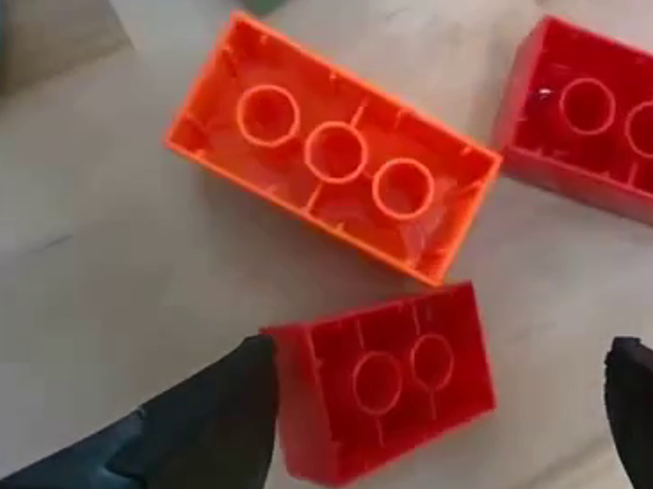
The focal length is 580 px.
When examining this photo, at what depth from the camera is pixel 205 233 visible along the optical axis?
0.466 feet

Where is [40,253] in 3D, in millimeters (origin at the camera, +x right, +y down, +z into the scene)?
(-66, 2, 142)

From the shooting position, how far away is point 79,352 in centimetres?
14.1

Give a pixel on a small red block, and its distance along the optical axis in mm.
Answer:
(383,372), 118 mm

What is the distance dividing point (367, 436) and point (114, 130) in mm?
92

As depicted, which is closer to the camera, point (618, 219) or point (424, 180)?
point (424, 180)

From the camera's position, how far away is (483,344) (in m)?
0.127

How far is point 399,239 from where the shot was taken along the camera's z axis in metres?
0.121

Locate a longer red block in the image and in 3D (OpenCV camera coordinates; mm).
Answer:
[644, 121], at (73, -28, 126)

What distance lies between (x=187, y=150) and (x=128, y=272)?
0.120 feet

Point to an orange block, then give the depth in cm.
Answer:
[335,150], 12.4 cm

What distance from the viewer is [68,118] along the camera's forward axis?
143 millimetres

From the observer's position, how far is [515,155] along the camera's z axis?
0.122 meters

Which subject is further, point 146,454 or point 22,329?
point 22,329

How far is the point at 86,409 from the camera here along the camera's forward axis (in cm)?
14.1

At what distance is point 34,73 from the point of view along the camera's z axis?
144 mm

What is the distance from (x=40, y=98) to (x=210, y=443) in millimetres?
104

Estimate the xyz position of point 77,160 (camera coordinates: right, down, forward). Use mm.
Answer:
(-58, -20, 143)

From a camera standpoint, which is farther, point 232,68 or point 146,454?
point 232,68

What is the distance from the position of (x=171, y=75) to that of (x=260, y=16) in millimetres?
25
